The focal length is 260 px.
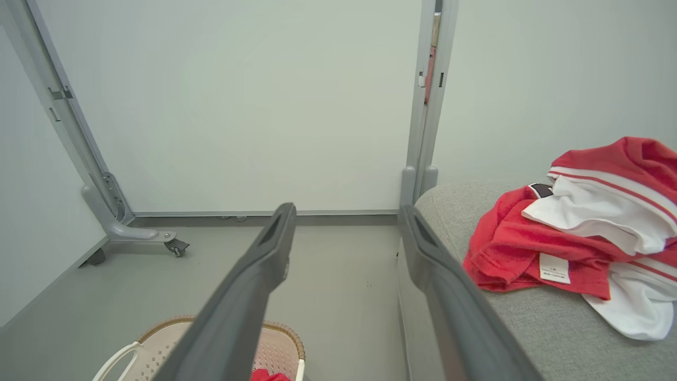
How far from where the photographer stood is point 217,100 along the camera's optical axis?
0.705 m

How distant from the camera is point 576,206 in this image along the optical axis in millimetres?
264

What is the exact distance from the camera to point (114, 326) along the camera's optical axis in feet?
2.008

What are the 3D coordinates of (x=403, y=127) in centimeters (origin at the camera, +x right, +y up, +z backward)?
(18.7, 17.6, -73.0)

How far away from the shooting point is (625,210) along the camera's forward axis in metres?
0.230

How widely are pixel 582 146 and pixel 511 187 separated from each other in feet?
1.769

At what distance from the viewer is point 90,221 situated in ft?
2.357

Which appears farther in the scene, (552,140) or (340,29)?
(552,140)

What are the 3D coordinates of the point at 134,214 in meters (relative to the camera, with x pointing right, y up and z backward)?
(-0.716, -0.085, -0.898)

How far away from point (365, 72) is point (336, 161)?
0.846 feet

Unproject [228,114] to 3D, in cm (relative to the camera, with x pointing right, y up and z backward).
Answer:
(-30.5, 21.2, -72.1)

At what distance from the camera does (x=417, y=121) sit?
723 mm

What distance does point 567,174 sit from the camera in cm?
30.0

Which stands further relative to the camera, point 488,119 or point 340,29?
point 488,119

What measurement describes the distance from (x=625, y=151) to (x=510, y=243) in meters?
0.138

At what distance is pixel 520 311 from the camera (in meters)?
0.244

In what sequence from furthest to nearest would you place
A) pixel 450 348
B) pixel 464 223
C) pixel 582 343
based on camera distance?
pixel 464 223, pixel 582 343, pixel 450 348

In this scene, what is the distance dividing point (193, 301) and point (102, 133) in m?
0.571

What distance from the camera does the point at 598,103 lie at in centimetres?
67.1

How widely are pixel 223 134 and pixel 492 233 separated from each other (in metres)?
0.712

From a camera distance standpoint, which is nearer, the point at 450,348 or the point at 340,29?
the point at 450,348

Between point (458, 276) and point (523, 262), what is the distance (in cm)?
24.5

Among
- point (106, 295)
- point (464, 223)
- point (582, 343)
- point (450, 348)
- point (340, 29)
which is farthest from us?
point (106, 295)
